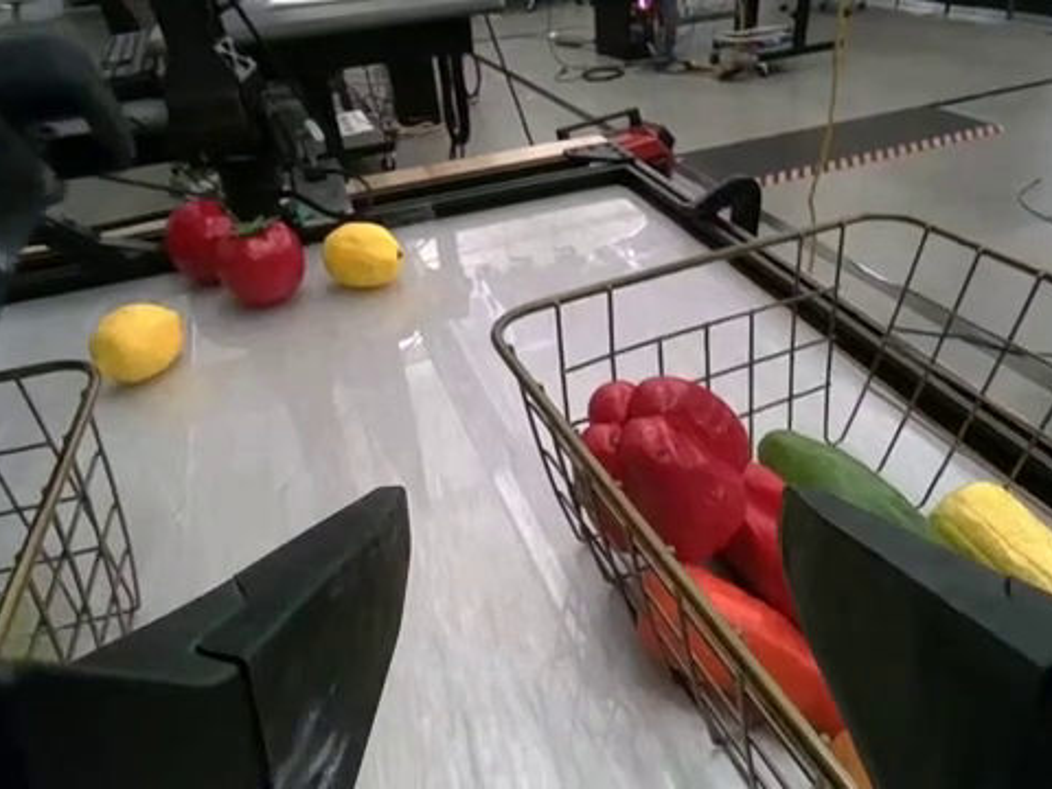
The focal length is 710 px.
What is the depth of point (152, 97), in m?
0.945
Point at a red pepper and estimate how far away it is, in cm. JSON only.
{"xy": [750, 555], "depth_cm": 29.5}
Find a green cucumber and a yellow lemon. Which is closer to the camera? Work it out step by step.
Green cucumber: at (814, 467), depth ≈ 32.9 cm
Yellow lemon: at (136, 340), depth ≈ 48.4 cm
Depths: 32.9 < 48.4
Closer to the camera: green cucumber
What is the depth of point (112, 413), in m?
0.484
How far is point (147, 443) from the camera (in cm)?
45.4
